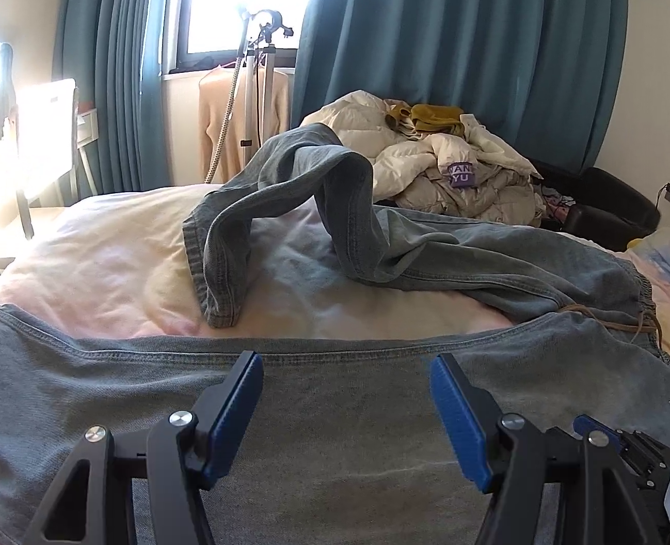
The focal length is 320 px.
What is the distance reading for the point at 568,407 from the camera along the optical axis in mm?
237

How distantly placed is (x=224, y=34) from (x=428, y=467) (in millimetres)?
1709

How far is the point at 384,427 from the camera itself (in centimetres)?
22.5

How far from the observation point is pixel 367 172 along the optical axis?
0.231m

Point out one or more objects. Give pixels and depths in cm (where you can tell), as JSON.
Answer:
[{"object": "garment steamer stand", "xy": [257, 94], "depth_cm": 100.7}, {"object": "dark armchair", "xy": [609, 207]}, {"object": "bed", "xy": [103, 253], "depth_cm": 31.6}]

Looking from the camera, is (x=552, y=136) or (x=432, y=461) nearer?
(x=432, y=461)

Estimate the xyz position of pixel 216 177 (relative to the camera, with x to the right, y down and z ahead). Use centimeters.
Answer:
(-54.6, -43.6, 133.8)

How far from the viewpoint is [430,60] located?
3.616ft

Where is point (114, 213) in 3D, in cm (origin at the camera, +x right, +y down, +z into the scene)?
(-32.0, -8.6, 37.1)

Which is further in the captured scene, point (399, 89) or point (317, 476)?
point (399, 89)

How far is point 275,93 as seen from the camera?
3.920 feet

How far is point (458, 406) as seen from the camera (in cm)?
8.7

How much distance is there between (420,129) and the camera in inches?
37.09

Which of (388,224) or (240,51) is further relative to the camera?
(240,51)

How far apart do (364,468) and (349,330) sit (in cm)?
14.2

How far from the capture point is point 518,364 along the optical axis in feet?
0.861

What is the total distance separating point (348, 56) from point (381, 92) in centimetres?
21.9

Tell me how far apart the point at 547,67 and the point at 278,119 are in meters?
1.362
